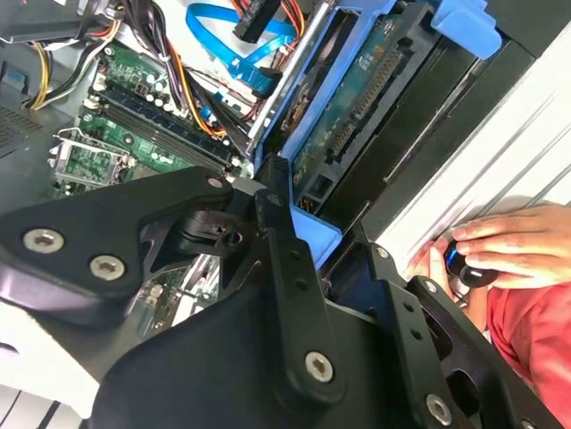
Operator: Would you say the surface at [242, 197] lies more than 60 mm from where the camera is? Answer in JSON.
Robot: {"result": true}
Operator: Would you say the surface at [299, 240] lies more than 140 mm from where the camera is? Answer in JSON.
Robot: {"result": false}
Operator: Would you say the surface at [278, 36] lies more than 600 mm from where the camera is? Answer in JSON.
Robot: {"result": false}
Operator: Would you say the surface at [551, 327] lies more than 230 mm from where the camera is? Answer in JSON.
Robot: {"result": true}
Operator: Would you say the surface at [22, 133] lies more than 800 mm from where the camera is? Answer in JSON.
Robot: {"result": false}
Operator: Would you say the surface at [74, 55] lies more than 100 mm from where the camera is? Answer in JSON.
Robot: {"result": true}
